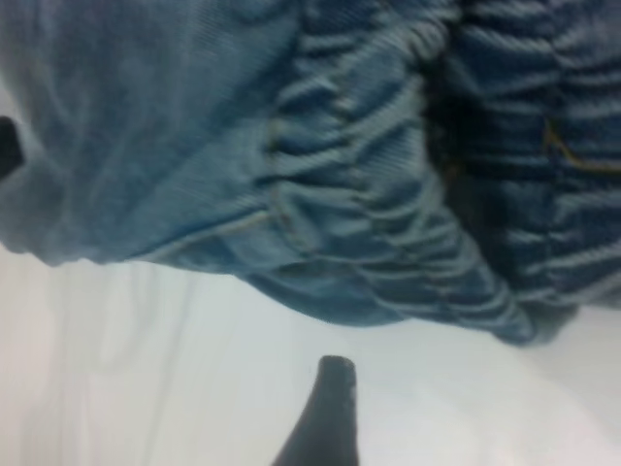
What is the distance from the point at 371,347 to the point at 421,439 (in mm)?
34

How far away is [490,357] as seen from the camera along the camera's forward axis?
170 millimetres

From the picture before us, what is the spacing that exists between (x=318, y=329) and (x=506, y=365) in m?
0.08

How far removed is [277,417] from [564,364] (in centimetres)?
12.9

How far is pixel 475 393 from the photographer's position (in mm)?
176

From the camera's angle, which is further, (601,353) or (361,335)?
(361,335)

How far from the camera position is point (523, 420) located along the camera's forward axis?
0.17 meters

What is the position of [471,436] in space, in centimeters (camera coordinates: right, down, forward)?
(5.0, 6.0, 18.0)

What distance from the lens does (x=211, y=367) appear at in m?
0.28

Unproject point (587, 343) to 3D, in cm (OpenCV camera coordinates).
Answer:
(7.0, 2.6, 14.9)

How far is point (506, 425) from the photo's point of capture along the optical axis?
0.17 metres

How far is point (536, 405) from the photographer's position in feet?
0.53

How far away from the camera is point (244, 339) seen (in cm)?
25.9

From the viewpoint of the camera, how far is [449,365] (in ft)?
0.59

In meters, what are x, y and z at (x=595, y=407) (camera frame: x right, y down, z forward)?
(0.073, 0.043, 0.151)

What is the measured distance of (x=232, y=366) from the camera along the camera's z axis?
0.885 ft

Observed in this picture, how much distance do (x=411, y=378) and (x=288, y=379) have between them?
0.07m

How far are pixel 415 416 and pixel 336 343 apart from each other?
0.04 m

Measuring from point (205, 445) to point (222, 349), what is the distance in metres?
0.06
